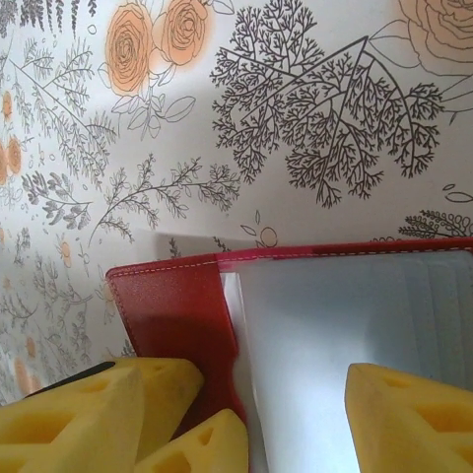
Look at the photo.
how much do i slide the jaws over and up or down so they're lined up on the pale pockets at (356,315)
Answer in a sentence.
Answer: To line the gripper up with the pale pockets at (356,315), it should move 3.0 cm to the right and 0.9 cm up.
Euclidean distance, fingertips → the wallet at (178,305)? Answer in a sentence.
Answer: The wallet at (178,305) lies roughly 7.2 cm from the fingertips.
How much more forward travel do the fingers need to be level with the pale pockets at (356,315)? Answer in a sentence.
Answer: The approach-axis offset between the TCP and the pale pockets at (356,315) is 1.4 cm.
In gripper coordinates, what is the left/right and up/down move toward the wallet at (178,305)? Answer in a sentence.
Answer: To center the wallet at (178,305) on the tool axis, the gripper moves 2.6 cm to the left and 2.2 cm down.
